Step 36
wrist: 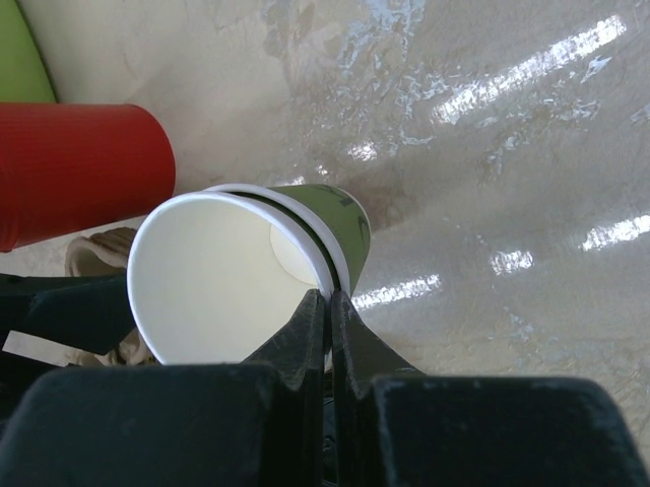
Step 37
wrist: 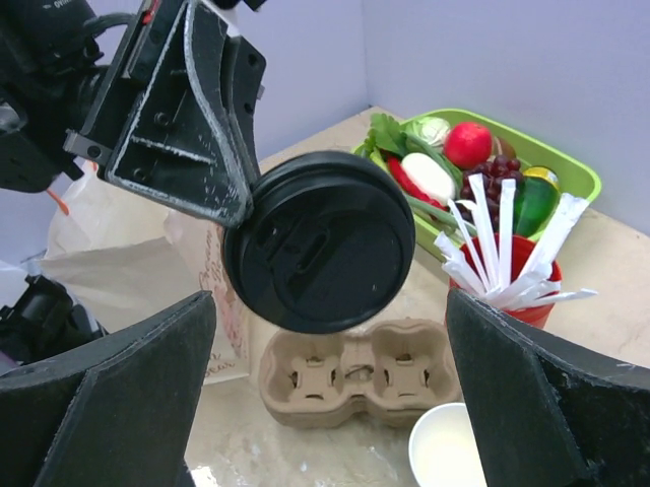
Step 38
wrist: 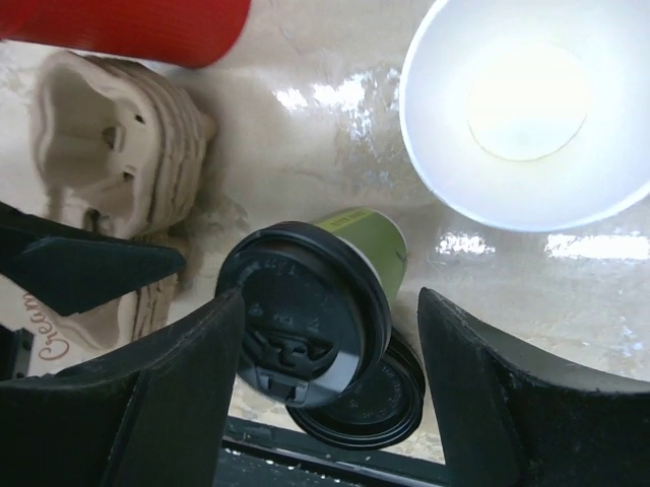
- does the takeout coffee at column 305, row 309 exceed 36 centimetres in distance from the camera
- nope
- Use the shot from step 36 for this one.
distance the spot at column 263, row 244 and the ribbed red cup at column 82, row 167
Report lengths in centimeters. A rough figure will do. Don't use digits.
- eighteen centimetres
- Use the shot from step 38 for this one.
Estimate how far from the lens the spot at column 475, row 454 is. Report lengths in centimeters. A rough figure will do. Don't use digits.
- nine centimetres
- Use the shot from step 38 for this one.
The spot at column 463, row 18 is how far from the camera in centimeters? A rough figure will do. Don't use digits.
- fourteen centimetres
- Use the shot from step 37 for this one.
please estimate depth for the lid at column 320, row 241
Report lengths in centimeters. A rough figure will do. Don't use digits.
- seventeen centimetres
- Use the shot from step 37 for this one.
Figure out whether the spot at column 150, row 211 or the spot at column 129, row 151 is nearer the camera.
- the spot at column 129, row 151
